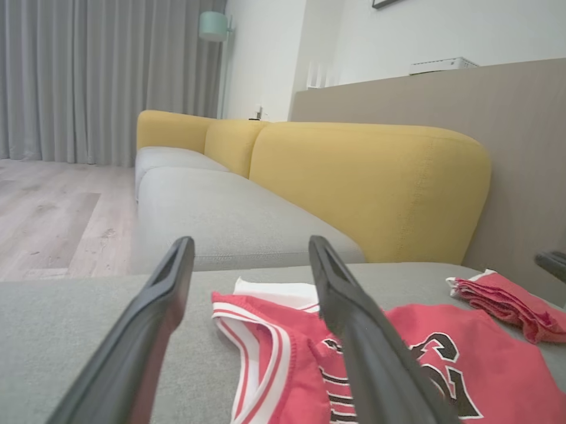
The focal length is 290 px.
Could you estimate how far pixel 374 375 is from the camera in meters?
0.067

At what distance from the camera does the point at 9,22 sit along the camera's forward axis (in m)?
2.364

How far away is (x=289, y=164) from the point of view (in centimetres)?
129.5

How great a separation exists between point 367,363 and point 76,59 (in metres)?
3.730

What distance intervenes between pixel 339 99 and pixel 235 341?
1451 millimetres

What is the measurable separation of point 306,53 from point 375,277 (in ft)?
5.766

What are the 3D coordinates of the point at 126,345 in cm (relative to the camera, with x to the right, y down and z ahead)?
(-3.5, 3.0, 5.9)

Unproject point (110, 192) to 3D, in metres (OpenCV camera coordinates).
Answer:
(-1.318, -0.154, 2.073)

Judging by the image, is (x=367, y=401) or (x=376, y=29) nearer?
(x=367, y=401)

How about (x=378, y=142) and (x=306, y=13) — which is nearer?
(x=378, y=142)

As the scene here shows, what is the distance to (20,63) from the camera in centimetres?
248.6

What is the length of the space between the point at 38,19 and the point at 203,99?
173.4cm

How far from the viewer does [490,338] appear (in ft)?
1.094

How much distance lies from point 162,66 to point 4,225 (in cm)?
253.3

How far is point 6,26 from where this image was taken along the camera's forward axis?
2359mm

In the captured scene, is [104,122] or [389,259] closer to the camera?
[389,259]

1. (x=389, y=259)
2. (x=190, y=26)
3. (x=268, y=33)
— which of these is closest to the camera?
(x=389, y=259)

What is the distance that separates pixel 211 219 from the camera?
0.724m

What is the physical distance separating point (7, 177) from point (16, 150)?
0.936 m

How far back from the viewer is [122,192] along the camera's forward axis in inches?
83.79

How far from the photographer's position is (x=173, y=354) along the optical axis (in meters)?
0.252

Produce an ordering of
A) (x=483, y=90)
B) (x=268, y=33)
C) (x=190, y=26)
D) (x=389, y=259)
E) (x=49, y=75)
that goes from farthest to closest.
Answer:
(x=190, y=26), (x=49, y=75), (x=268, y=33), (x=483, y=90), (x=389, y=259)

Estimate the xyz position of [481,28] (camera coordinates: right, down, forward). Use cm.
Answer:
(77.4, -71.7, 119.5)
